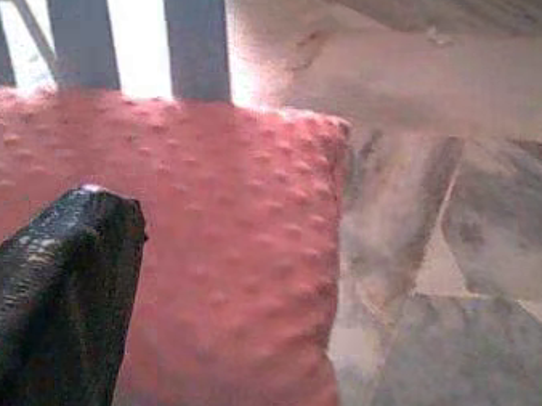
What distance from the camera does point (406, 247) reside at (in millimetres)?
804

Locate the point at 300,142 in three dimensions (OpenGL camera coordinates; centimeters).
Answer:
(1.9, 4.0, -42.0)

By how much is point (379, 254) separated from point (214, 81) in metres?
0.39

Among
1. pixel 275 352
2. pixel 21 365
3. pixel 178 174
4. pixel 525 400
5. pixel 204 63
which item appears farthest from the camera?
pixel 525 400

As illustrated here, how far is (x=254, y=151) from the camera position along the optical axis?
406 millimetres

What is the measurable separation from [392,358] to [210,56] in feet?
1.29

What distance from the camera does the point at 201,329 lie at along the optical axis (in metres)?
0.32

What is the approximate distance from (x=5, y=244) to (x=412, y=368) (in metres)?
0.66

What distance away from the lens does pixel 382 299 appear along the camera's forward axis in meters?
0.76

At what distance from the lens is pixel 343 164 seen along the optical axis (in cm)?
43.6

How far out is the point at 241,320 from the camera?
1.052 ft

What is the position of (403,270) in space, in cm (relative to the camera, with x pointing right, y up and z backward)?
(16.0, -8.1, -78.2)

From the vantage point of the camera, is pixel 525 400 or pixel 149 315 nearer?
pixel 149 315

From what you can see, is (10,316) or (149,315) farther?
(149,315)

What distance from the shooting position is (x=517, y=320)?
72.6 centimetres

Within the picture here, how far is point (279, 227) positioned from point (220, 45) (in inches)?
6.89

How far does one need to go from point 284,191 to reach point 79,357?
0.30m

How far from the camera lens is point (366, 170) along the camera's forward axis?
35.33 inches

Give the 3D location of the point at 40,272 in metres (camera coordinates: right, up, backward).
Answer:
(-0.024, -0.007, -0.071)

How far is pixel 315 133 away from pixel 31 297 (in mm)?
372

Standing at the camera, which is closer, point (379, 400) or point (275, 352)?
point (275, 352)

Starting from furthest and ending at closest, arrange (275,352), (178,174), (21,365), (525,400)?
(525,400), (178,174), (275,352), (21,365)

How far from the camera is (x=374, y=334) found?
0.72m
